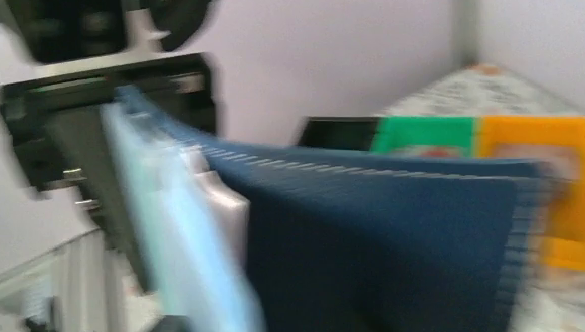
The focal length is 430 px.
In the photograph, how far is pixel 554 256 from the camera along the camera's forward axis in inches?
17.96

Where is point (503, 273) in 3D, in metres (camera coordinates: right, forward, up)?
(0.041, 0.086, -0.021)

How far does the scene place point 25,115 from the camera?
6.73 inches

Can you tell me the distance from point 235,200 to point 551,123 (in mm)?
554

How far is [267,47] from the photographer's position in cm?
66.2

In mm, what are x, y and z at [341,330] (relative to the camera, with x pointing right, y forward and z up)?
(10, 93, -36)

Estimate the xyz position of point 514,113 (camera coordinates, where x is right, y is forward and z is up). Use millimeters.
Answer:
(330, 669, 78)

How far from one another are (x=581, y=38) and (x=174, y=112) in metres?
0.60

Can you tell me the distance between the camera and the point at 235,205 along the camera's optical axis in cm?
8.3

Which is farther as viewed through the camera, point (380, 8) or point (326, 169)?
point (380, 8)

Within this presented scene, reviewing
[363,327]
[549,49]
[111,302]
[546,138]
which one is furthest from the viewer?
[549,49]

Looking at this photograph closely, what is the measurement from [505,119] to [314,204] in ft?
1.75

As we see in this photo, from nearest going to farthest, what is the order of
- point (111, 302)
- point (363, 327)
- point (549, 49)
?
point (363, 327)
point (111, 302)
point (549, 49)

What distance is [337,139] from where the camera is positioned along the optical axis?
655mm

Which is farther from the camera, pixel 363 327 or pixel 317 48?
pixel 317 48

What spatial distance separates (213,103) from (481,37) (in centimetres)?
68.3

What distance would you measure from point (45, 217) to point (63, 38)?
0.62 meters

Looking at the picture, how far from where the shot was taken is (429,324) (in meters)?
0.09

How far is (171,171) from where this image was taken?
0.307 ft

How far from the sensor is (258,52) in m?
0.66

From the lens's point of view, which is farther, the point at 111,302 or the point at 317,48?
the point at 317,48

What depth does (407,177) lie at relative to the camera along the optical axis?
0.09 metres

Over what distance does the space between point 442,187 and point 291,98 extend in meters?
0.65
